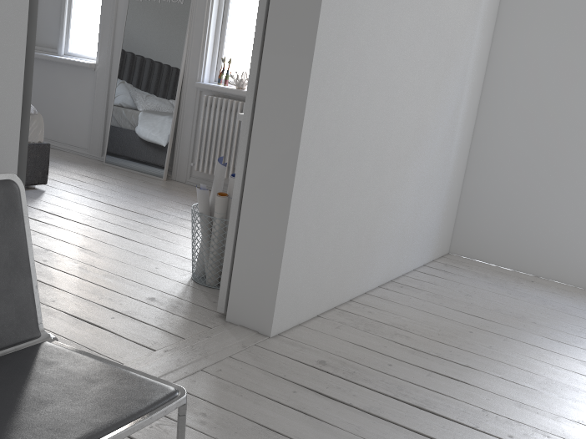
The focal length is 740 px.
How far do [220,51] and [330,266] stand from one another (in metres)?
2.99

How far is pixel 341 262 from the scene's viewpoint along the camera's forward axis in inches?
136

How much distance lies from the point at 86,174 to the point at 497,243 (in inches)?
123

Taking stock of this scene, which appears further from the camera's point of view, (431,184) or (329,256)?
(431,184)

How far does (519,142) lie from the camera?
4.68m

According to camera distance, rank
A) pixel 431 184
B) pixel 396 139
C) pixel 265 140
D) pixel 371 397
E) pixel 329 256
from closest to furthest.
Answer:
pixel 371 397
pixel 265 140
pixel 329 256
pixel 396 139
pixel 431 184

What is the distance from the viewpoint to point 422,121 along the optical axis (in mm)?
3958

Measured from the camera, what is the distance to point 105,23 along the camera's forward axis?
6.22m

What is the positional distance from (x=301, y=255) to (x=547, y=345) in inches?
49.8

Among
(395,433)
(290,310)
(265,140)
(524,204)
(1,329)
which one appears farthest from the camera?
(524,204)

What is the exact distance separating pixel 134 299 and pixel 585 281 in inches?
111

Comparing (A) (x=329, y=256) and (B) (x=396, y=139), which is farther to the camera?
(B) (x=396, y=139)

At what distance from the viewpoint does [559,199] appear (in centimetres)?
460

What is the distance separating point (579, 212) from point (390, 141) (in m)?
1.60

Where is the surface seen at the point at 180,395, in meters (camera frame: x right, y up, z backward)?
(-0.22, -0.34, -1.42)

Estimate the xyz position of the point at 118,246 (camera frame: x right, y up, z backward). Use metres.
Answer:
(-0.94, -0.15, -3.95)

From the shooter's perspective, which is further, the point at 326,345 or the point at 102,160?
the point at 102,160

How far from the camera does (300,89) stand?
9.25 feet

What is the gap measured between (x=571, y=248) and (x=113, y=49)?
396 cm

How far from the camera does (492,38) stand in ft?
15.4

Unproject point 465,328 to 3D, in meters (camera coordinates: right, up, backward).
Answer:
(0.81, -0.51, -3.51)

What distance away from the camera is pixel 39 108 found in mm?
6763

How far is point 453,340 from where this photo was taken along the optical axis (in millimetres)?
3327
